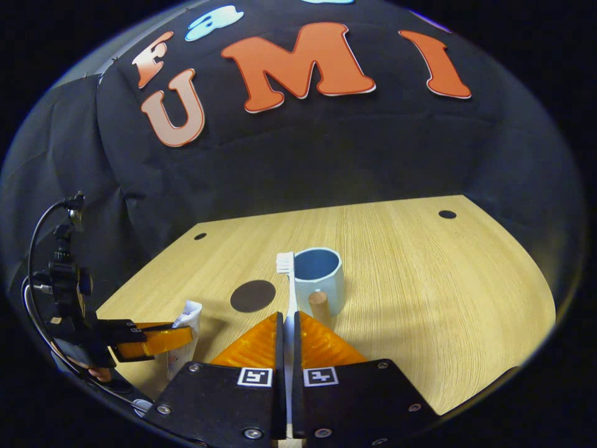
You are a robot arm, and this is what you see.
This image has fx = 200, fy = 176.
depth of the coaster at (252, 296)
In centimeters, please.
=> Roughly 33.5 centimeters.
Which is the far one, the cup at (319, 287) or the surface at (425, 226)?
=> The surface at (425, 226) is further.
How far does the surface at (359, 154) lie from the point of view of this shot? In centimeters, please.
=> Its depth is about 49.3 centimeters.
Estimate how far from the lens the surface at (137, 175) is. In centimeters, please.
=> Roughly 52.7 centimeters.
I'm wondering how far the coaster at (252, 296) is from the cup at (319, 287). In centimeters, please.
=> I get 17.1 centimeters.
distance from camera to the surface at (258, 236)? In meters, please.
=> Roughly 0.556 meters from the viewpoint.
